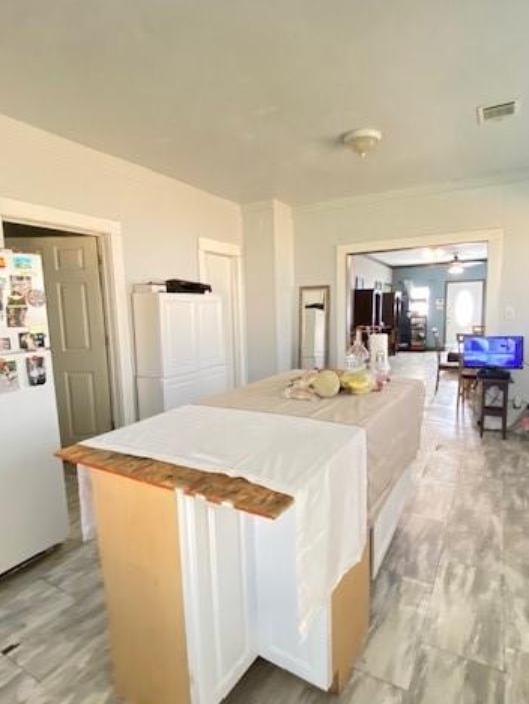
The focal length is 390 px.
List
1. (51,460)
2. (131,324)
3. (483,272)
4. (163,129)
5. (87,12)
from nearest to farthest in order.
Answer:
(87,12)
(51,460)
(163,129)
(131,324)
(483,272)

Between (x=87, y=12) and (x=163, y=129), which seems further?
(x=163, y=129)

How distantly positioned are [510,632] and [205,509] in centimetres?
143

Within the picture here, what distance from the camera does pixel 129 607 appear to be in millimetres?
1299

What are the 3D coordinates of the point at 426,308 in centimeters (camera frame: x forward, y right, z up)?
(1128, 474, 127)

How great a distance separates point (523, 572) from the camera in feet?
6.26

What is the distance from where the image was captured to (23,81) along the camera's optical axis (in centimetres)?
220

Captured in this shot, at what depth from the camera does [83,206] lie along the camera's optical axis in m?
3.09

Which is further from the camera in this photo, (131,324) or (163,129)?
(131,324)

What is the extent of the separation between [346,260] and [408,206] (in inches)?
34.7

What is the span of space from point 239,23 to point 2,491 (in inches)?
97.3

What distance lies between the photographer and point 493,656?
1450mm

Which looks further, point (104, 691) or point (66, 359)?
point (66, 359)

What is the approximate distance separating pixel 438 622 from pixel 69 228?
332 centimetres

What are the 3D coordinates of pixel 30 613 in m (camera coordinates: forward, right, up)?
(1.85, -1.06, -1.20)

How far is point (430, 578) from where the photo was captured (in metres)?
1.91

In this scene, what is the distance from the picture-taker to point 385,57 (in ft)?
6.50

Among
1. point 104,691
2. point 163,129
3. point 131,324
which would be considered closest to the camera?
point 104,691

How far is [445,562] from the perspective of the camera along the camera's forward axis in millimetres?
2025

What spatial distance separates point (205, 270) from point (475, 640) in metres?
3.76

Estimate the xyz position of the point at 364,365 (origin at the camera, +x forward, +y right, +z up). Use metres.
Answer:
(2.23, 0.58, -0.08)

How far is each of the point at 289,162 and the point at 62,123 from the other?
170 cm

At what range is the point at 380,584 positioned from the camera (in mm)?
1897
